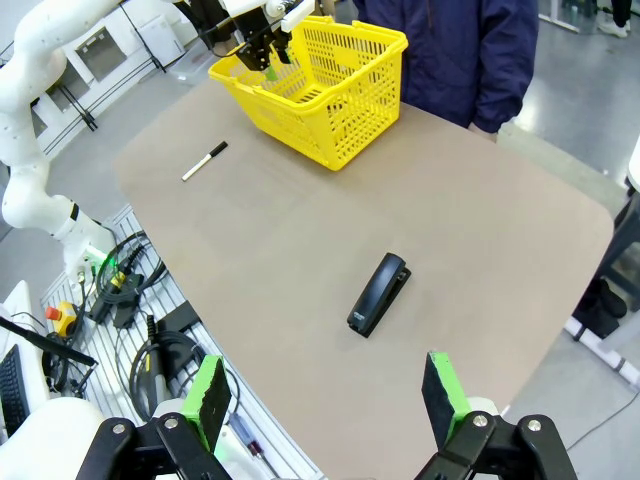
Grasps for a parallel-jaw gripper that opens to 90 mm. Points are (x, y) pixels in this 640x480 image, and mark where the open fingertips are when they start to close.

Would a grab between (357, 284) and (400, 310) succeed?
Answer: Yes

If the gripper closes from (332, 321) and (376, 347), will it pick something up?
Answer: No

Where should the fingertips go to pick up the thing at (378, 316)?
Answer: [[360, 284], [403, 301]]

